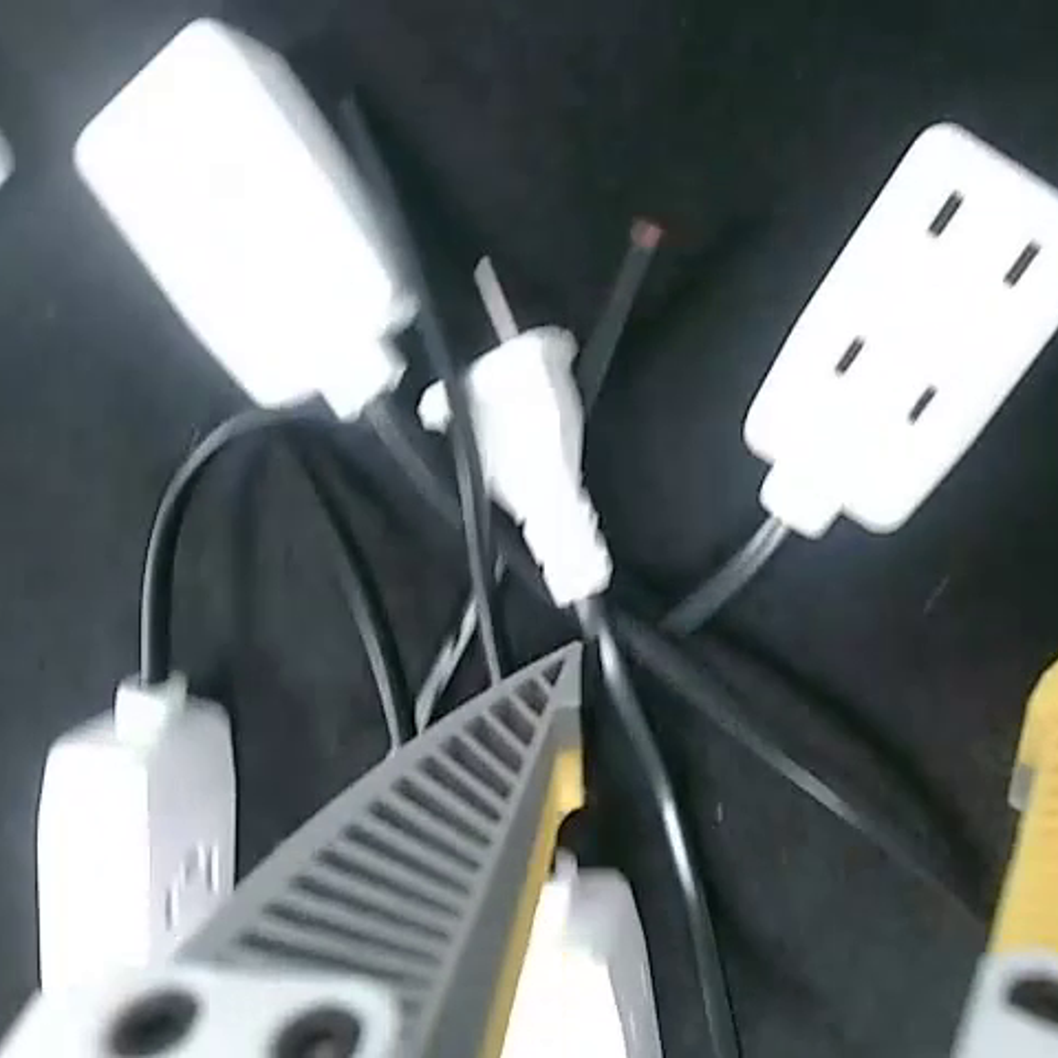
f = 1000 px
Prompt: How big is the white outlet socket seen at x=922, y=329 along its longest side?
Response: 5.7 centimetres

